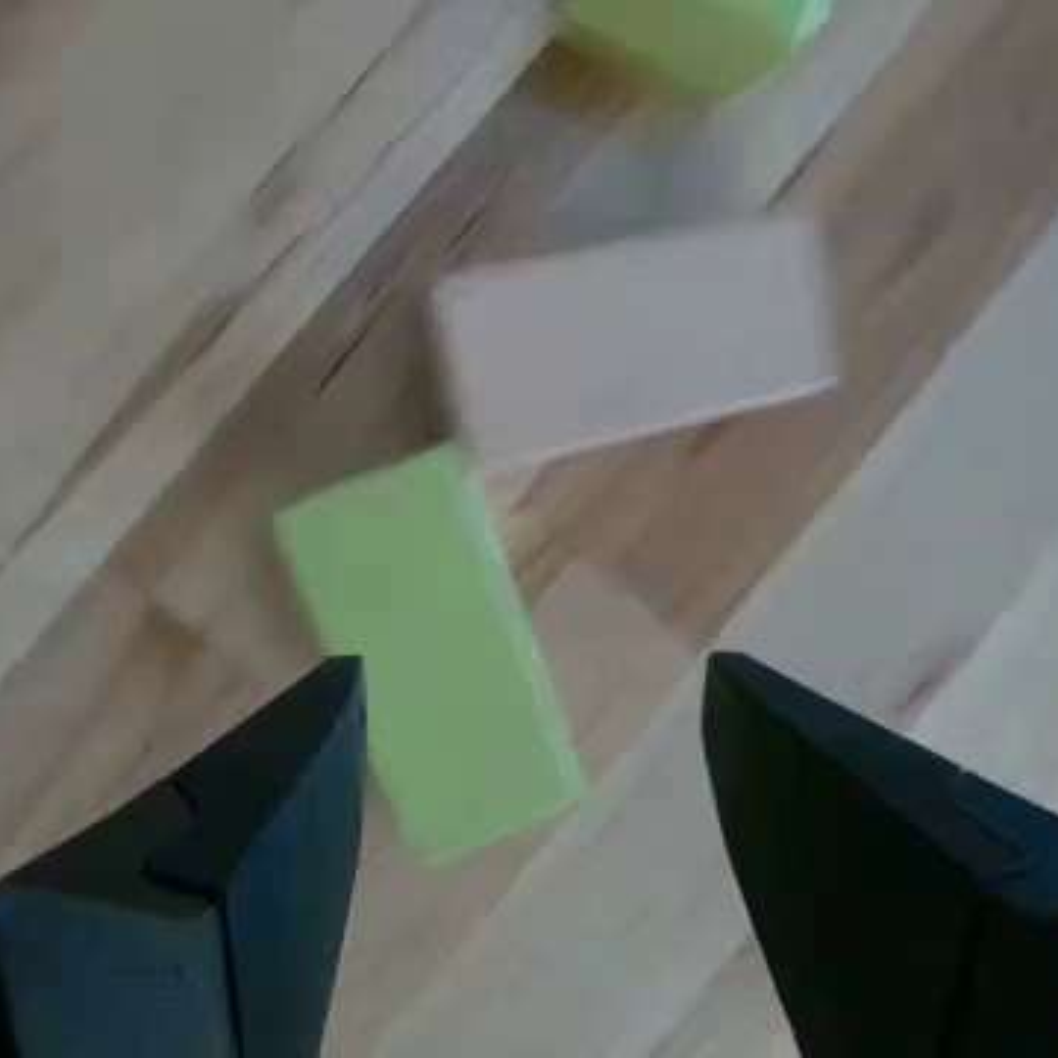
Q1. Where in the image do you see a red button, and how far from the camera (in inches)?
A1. not in view

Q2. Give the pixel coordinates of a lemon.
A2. lemon not found

